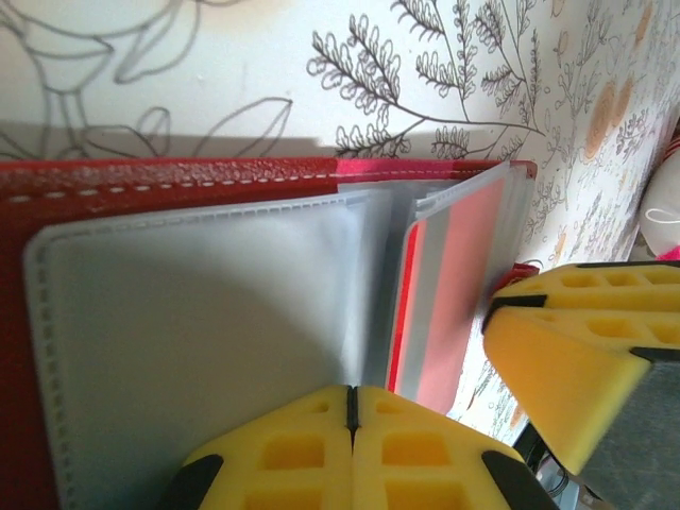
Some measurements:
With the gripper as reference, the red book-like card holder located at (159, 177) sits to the left.
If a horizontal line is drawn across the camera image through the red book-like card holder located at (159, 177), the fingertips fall below it.
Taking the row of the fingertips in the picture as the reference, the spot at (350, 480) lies below it.
